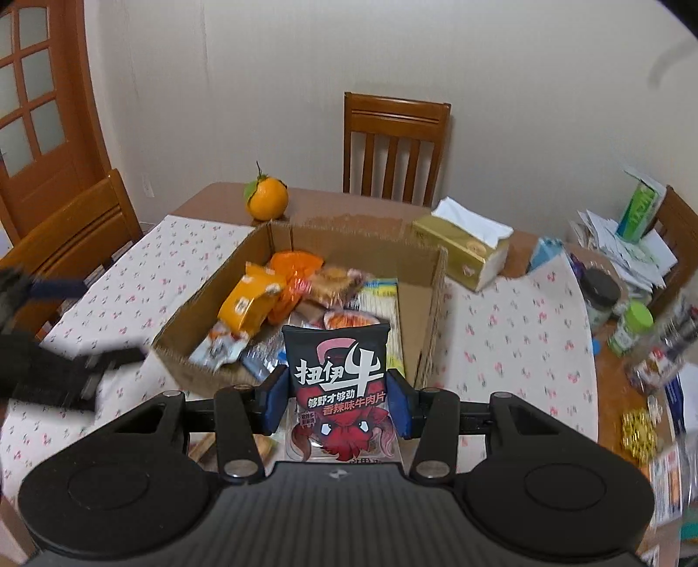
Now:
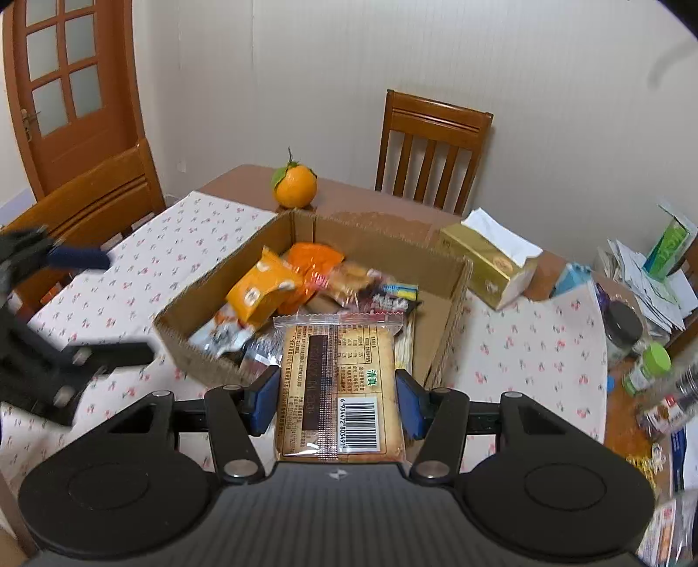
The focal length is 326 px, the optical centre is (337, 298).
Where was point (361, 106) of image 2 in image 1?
[320, 112]
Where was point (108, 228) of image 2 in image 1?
[89, 261]
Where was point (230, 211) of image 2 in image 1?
[206, 231]
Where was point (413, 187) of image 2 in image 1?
[380, 185]
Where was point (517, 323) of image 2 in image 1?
[497, 302]
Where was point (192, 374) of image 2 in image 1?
[195, 391]
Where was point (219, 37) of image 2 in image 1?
[174, 58]
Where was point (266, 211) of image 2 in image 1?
[242, 226]
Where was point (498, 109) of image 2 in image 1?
[454, 98]
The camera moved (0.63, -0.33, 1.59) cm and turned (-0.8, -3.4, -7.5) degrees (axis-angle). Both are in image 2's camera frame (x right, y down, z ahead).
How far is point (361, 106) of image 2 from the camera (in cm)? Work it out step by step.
Same point in image 1: (320, 112)
Lens distortion: too large to triangulate
Estimated depth ≈ 112.0 cm
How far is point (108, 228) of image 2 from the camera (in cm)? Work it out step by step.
Same point in image 1: (89, 261)
Lens distortion: too large to triangulate
Estimated depth ≈ 52.4 cm
